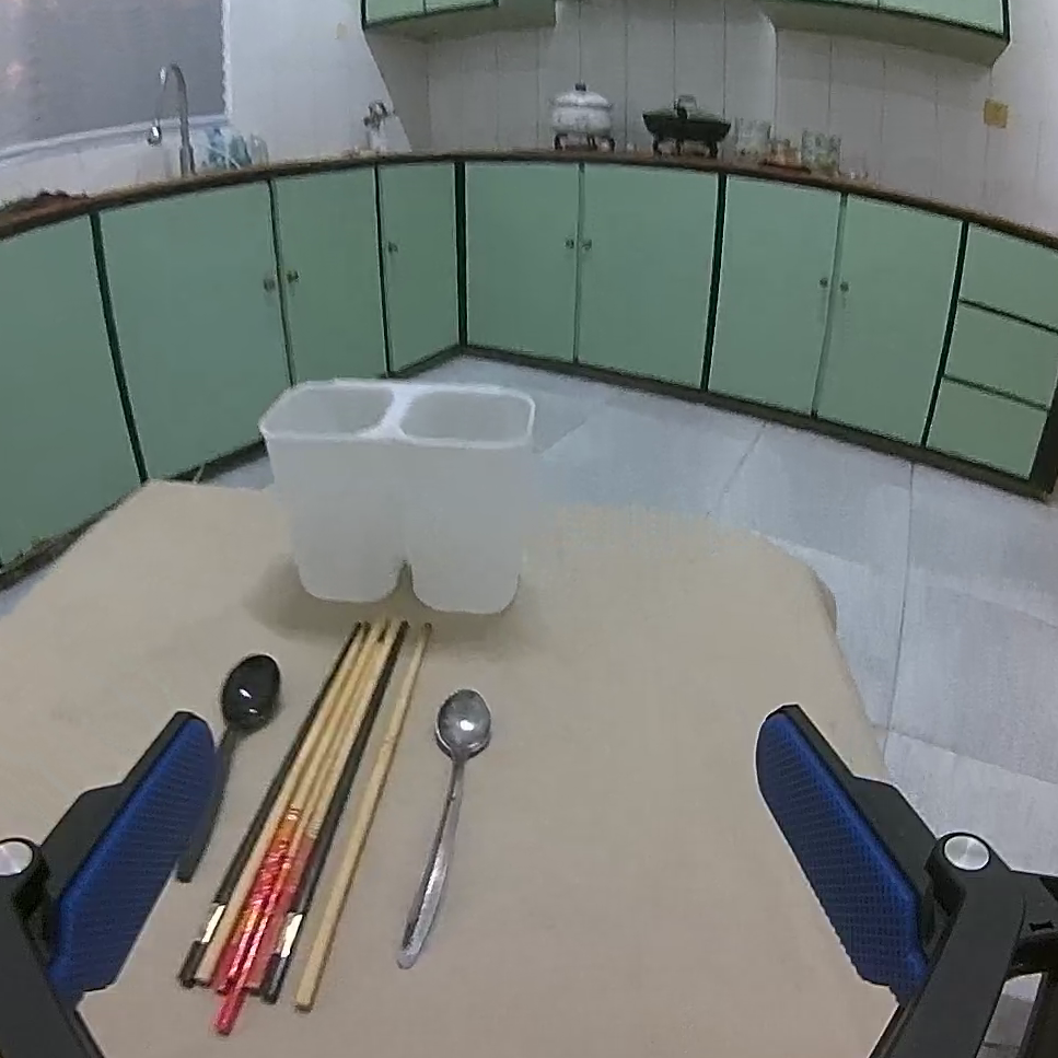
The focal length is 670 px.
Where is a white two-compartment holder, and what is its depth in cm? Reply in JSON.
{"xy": [403, 499], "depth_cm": 37.4}
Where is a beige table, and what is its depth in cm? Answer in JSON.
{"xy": [596, 1034], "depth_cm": 19.3}
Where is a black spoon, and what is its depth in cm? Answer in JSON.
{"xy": [250, 689], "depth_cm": 33.8}
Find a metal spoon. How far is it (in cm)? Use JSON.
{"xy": [449, 814], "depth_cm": 28.5}
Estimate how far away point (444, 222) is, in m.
2.201
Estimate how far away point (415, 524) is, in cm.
38.1
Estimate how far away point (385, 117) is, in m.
2.353
